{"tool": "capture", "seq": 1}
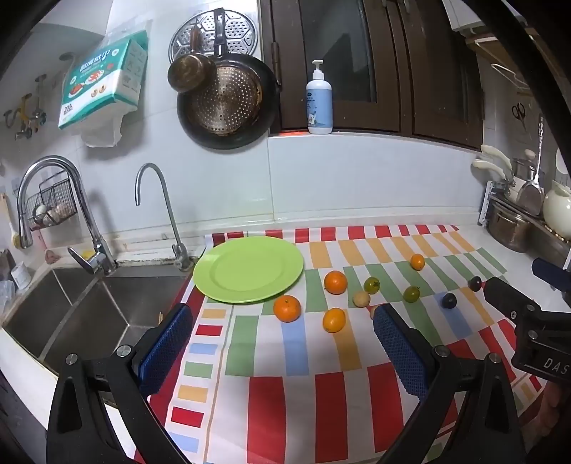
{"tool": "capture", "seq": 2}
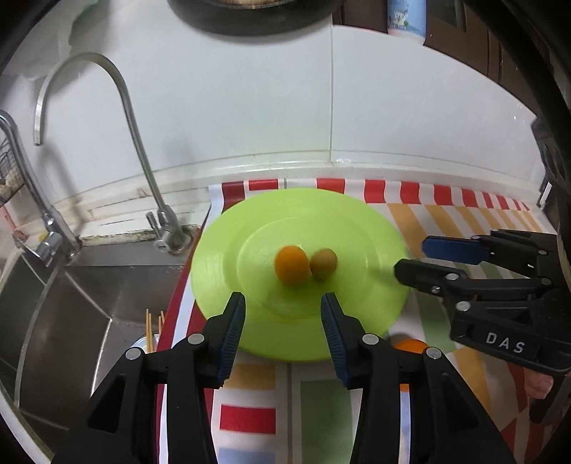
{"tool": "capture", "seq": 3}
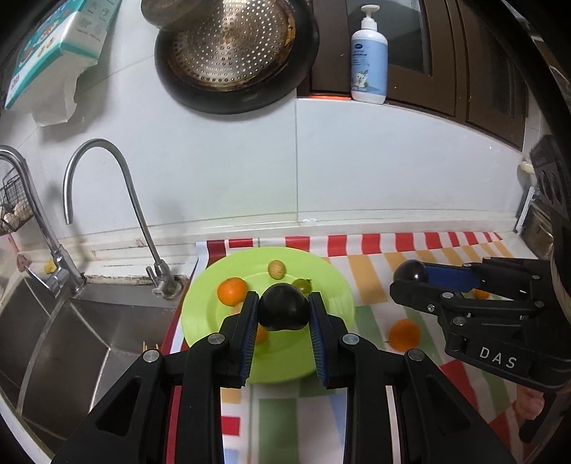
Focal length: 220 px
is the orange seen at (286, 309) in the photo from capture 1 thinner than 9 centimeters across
Yes.

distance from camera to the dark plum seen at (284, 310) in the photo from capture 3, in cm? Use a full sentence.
The image puts the dark plum seen at (284, 310) in the photo from capture 3 at a depth of 10.6 centimeters.

